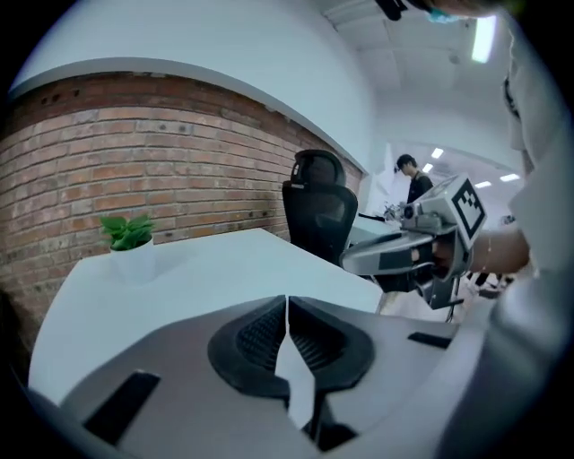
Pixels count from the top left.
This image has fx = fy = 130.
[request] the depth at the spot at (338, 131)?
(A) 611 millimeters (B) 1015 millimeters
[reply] B
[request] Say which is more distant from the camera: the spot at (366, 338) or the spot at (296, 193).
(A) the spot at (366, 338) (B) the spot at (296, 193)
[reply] B
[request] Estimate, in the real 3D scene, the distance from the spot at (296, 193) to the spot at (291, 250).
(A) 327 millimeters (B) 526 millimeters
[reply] A
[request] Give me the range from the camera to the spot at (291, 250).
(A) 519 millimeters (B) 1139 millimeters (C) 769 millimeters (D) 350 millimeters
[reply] A
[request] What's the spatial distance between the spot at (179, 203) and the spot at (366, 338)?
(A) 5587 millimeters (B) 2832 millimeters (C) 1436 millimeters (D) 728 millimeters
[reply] D
